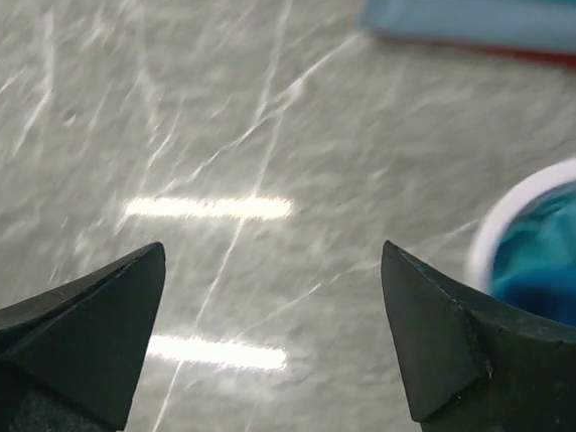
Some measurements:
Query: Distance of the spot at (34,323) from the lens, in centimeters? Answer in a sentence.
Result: The spot at (34,323) is at a depth of 7.7 cm.
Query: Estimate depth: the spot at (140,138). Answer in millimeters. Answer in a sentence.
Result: In camera coordinates, the spot at (140,138) has a depth of 374 mm.
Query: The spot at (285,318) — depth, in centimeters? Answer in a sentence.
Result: The z-distance from the camera to the spot at (285,318) is 33.2 cm.
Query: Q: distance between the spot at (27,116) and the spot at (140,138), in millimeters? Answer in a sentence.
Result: The Euclidean distance from the spot at (27,116) to the spot at (140,138) measures 139 mm.
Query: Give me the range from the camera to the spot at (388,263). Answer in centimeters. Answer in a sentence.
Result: In this image, the depth of the spot at (388,263) is roughly 14.0 cm.
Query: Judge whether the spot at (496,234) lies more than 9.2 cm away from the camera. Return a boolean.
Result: true
